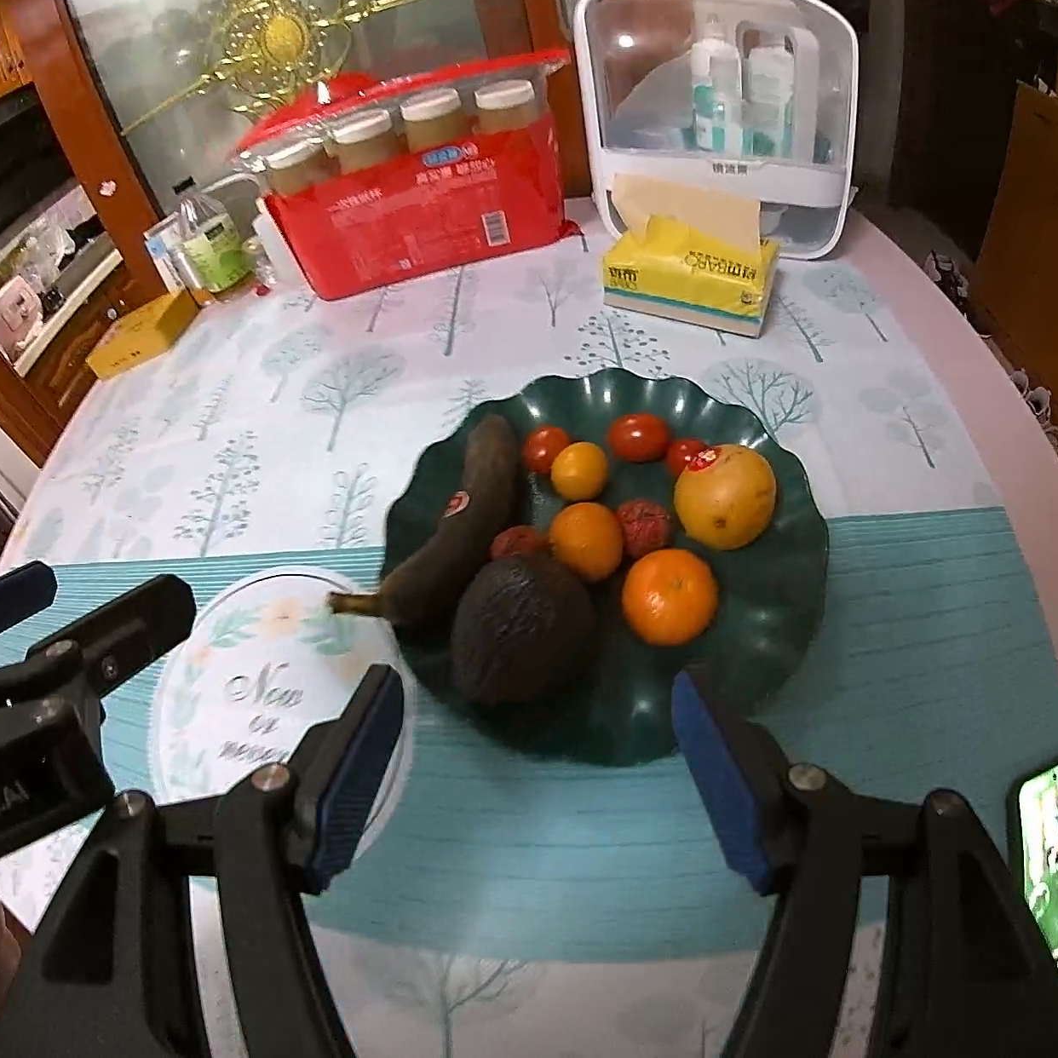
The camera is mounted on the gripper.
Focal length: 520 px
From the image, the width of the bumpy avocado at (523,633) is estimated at 6.2 cm.
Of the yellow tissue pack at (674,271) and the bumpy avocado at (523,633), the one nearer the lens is the bumpy avocado.
